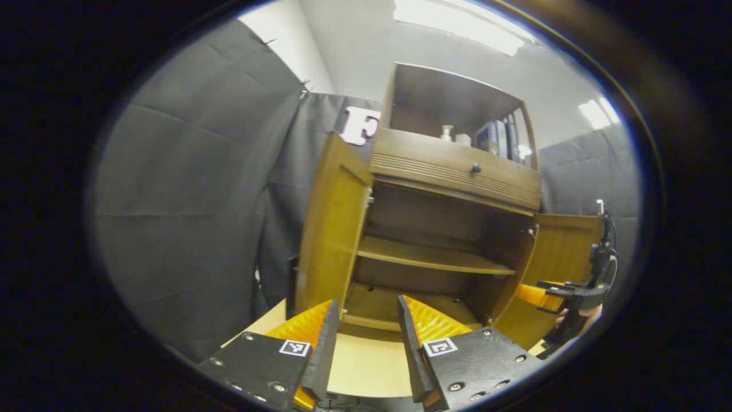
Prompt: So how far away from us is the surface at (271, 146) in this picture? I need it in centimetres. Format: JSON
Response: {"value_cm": 100.4}

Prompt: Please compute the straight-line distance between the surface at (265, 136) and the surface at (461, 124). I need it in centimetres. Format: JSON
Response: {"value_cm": 118.1}

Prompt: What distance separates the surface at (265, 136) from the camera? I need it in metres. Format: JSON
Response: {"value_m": 0.920}

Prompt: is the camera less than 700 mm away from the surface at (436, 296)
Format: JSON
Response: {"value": false}

